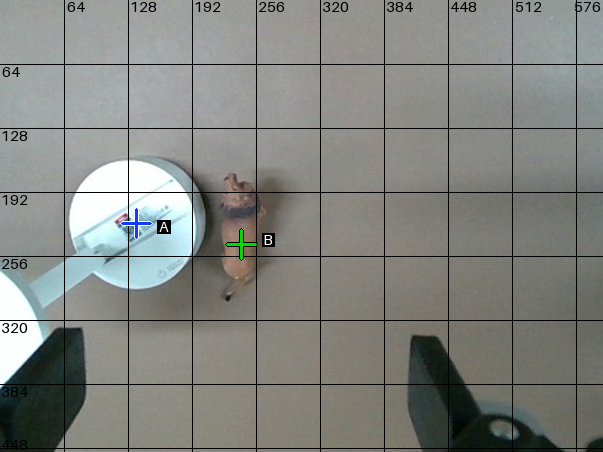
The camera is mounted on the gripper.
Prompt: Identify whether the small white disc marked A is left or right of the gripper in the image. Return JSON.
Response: {"estimate": "left"}

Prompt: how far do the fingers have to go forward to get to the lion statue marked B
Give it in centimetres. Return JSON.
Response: {"estimate_cm": 29.9}

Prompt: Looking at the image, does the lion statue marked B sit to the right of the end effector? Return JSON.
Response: {"estimate": false}

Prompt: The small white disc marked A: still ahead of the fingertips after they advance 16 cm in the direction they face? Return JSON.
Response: {"estimate": true}

